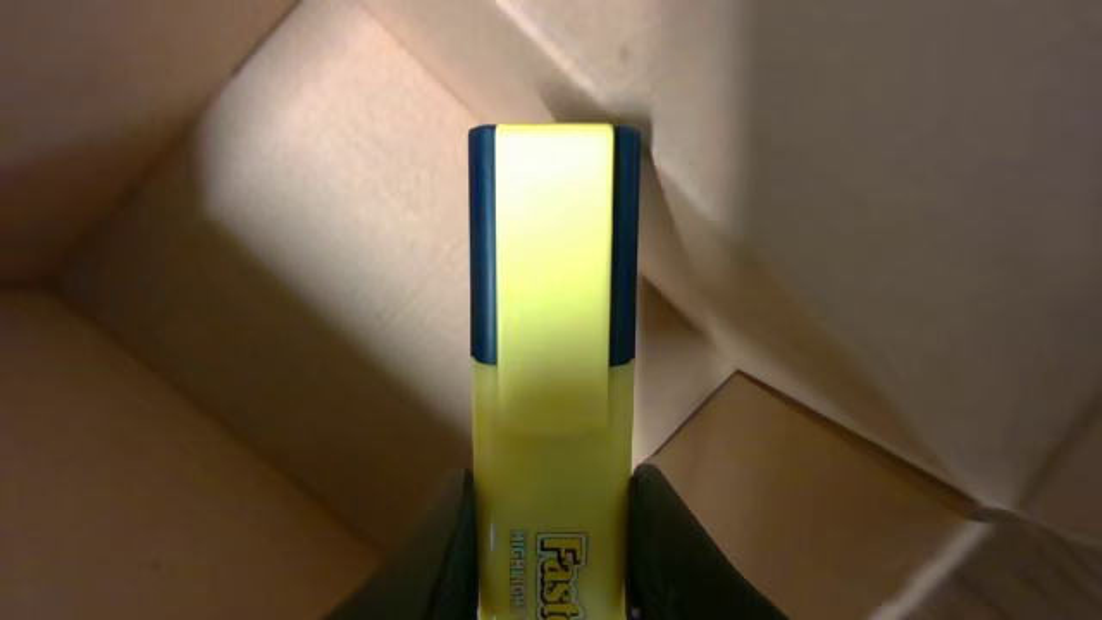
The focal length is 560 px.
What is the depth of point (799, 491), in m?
0.134
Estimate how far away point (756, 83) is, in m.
0.082
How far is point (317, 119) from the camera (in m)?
0.169
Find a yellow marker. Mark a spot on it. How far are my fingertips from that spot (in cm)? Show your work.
Where the fingertips would meet: pixel (544, 512), depth ≈ 9.5 cm
Yellow marker: pixel (553, 171), depth ≈ 7.3 cm
Ahead = object depth − fingertip depth = 7.3 − 9.5 = -2.2 cm
Right of the fingertips ≈ 0.1 cm
Down from the fingertips ≈ -5.3 cm
Distance = √(ahead² + right² + down²) = √((-2.2)² + 0.1² + (-5.3)²) = 5.7 cm
